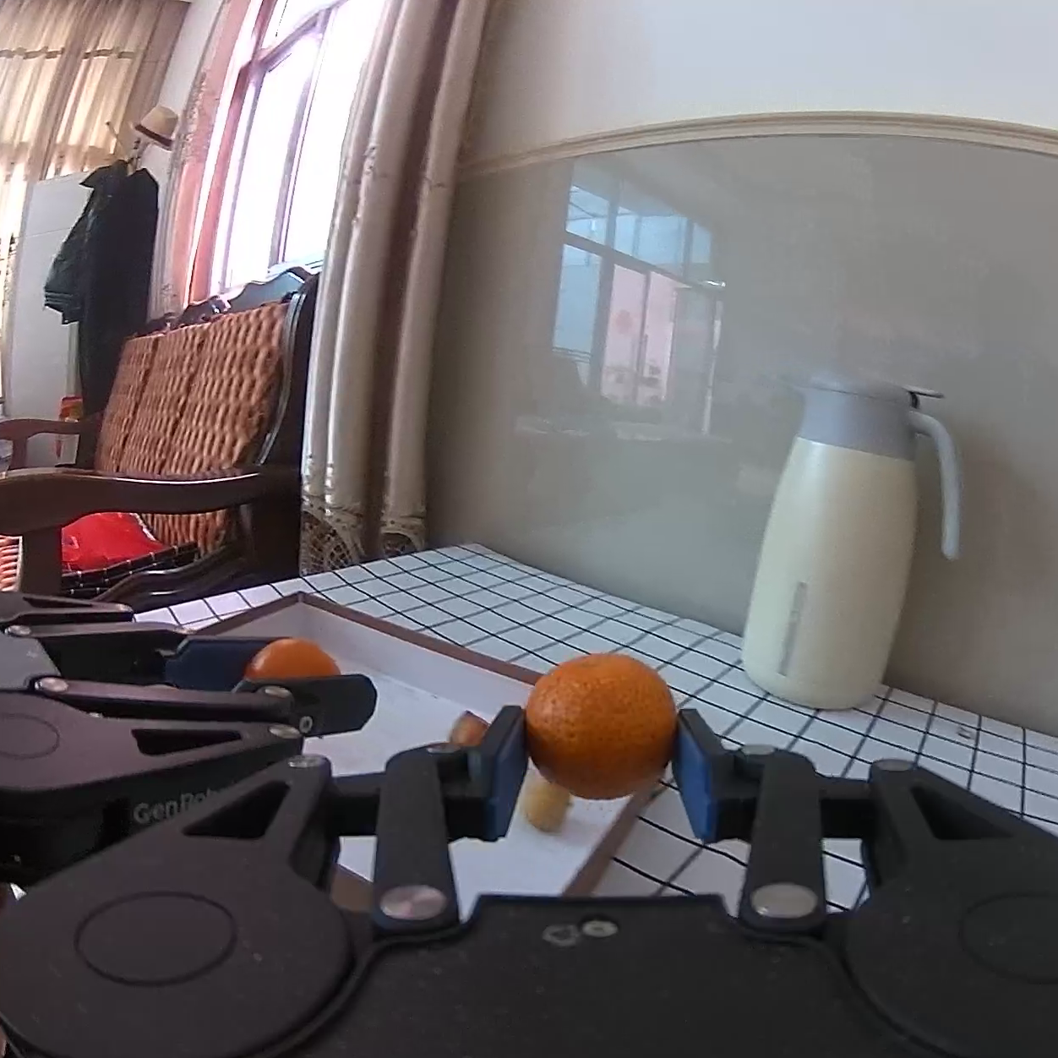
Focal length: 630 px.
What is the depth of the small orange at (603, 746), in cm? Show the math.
Real span: about 3.3 cm
Opposite edges: (595, 654), (608, 798)
Span in pixels = sqrt((608 - 595)^2 + (798 - 654)^2) = 145 px
Distance = focal length * real span / span in pixels = 630 * 3.3 / 145 = 14.3 cm
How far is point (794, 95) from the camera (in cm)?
52.4
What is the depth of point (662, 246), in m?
0.649
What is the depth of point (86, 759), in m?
0.083
